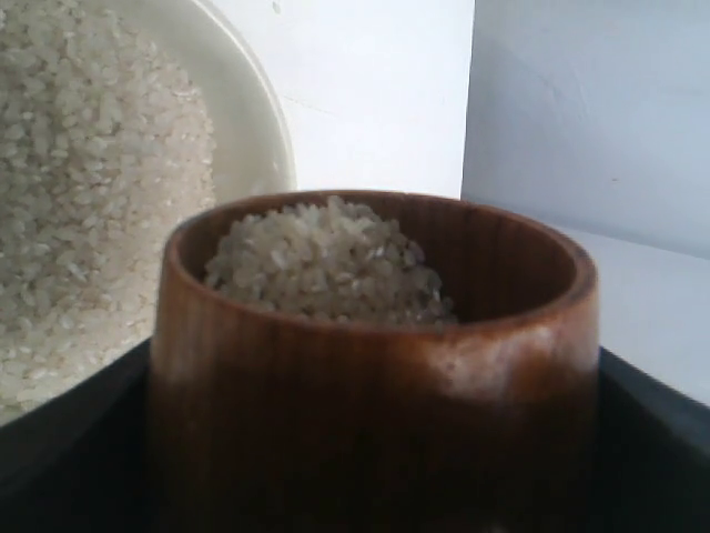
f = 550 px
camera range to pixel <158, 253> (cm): 17
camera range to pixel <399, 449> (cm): 7
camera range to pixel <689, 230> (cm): 48
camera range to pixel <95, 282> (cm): 15
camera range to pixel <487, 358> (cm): 7
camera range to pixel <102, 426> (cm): 8
